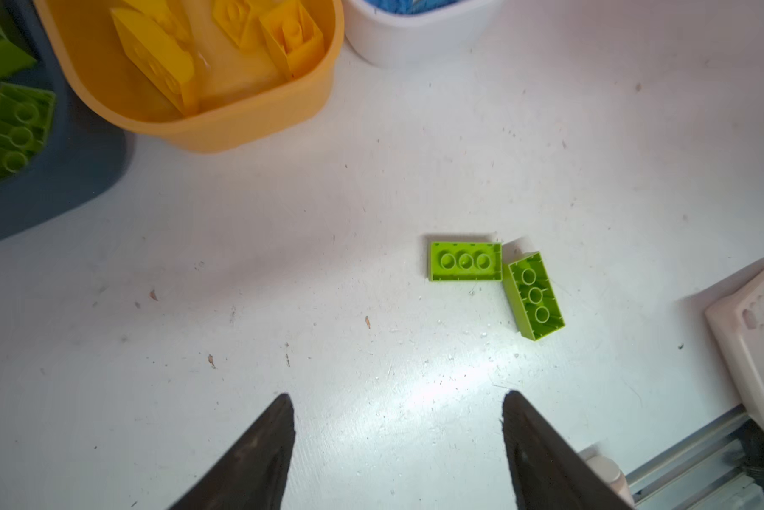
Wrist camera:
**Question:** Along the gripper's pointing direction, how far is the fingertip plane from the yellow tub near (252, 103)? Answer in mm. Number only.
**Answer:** 133

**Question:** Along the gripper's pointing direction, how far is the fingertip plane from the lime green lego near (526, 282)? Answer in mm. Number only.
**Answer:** 146

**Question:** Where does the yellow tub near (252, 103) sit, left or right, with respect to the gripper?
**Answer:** left

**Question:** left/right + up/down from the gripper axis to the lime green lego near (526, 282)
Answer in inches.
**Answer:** right by 5, then down by 2

